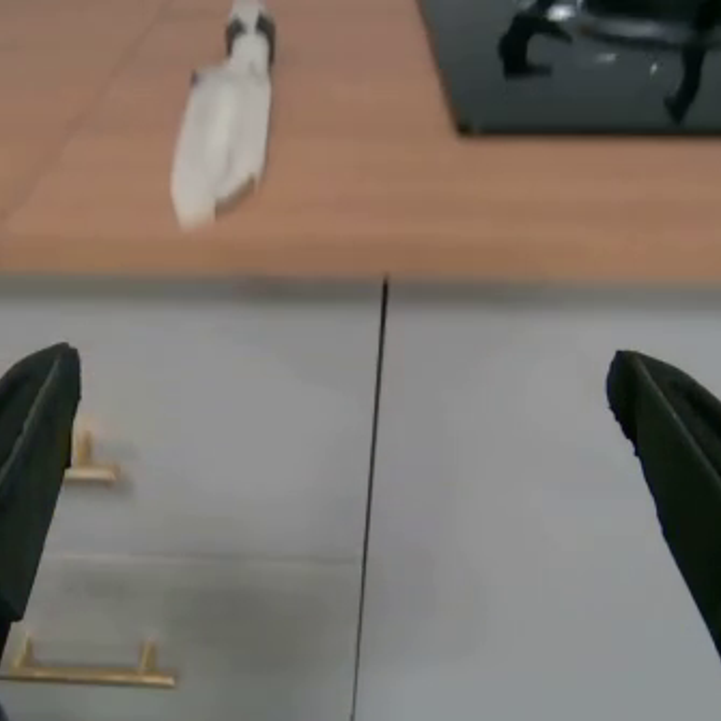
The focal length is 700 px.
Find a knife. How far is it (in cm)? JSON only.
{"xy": [222, 130], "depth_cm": 29.9}
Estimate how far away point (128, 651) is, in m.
0.59
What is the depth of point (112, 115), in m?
0.34
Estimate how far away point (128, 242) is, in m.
0.27
